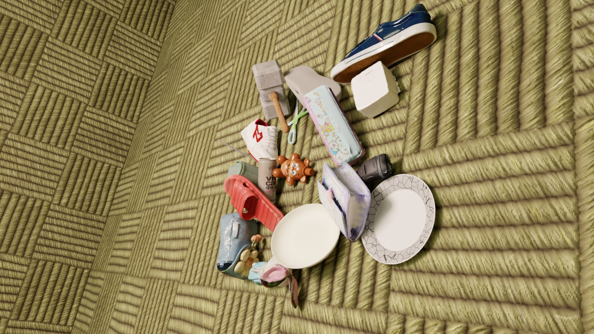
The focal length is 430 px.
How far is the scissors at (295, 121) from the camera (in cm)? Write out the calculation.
Edge pixels: (303, 106), (288, 142)
Real size across the view ~ 12.1 cm
Size in the image = sqrt((303 - 288)**2 + (142 - 106)**2) = 39 px
Depth = focal length * real size / size in the image = 430 * 12.1 / 39 = 133.4 cm
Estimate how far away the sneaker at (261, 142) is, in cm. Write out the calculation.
Edge pixels: (258, 118), (258, 161)
Real size across the view ~ 13.6 cm
Size in the image = 161 - 118 = 43 px
Depth = focal length * real size / size in the image = 430 * 13.6 / 43 = 136.0 cm
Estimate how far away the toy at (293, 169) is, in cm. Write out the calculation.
Edge pixels: (272, 172), (315, 172)
Real size across the view ~ 12.0 cm
Size in the image = 315 - 272 = 43 px
Depth = focal length * real size / size in the image = 430 * 12.0 / 43 = 120.0 cm
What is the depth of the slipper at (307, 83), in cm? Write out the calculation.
Edge pixels: (288, 85), (340, 85)
Real size across the view ~ 15.2 cm
Size in the image = 340 - 288 = 52 px
Depth = focal length * real size / size in the image = 430 * 15.2 / 52 = 125.7 cm
